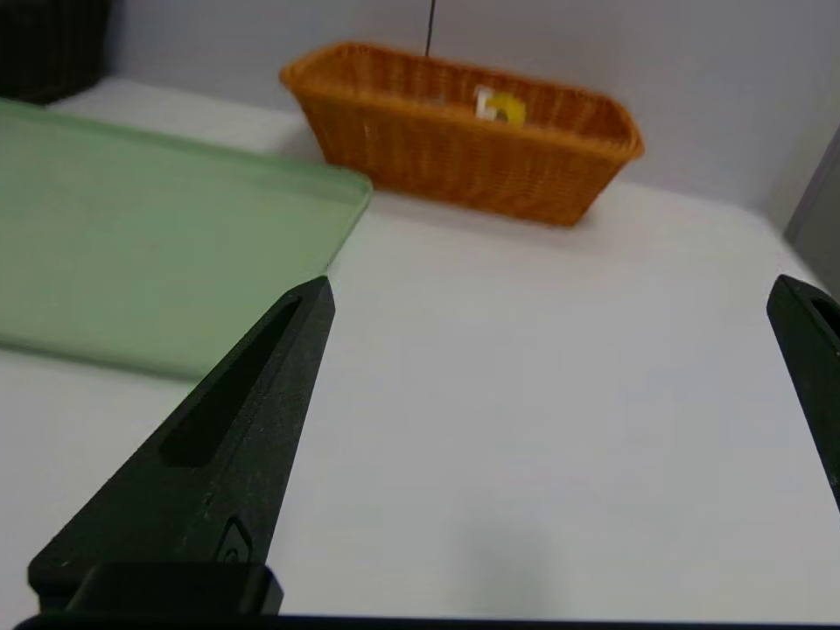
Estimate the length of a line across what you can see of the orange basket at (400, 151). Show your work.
Physical size ≈ 25.1 cm
Opposite edges: (296, 97), (620, 168)
Size in pixels = sqrt((620 - 296)^2 + (168 - 97)^2) = 332 px
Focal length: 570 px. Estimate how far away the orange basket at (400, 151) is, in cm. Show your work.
Distance from the camera = focal length * physical size / size in pixels = 570 * 25.1 / 332 = 43.1 cm
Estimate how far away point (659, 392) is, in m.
0.343
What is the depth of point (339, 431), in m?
0.269
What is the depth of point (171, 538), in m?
0.062
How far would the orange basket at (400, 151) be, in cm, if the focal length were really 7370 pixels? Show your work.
Distance from the camera = focal length * physical size / size in pixels = 7370 * 25.1 / 332 = 557.2 cm
